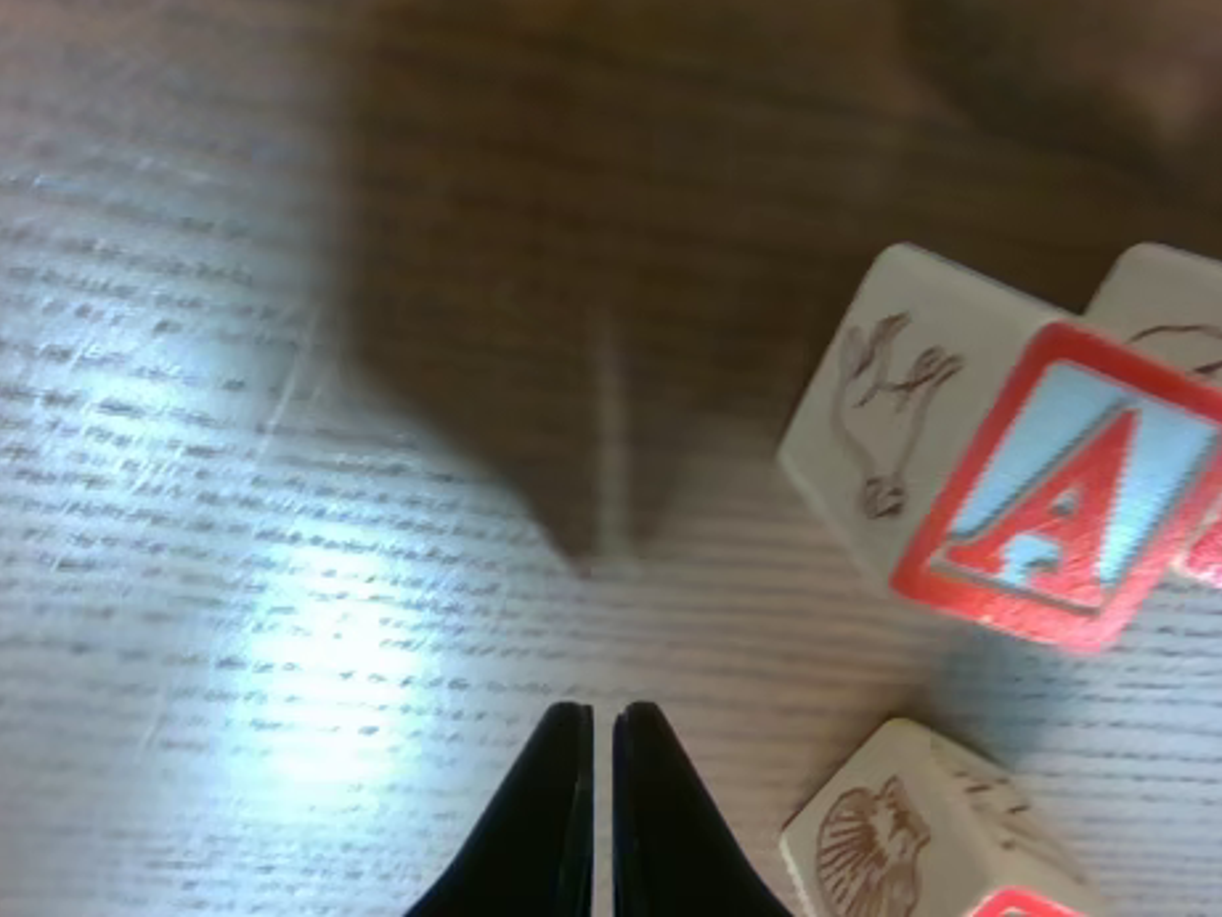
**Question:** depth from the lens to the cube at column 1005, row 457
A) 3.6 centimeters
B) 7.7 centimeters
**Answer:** B) 7.7 centimeters

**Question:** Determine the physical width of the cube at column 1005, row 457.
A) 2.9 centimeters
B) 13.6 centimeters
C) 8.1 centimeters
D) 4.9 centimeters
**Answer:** A) 2.9 centimeters

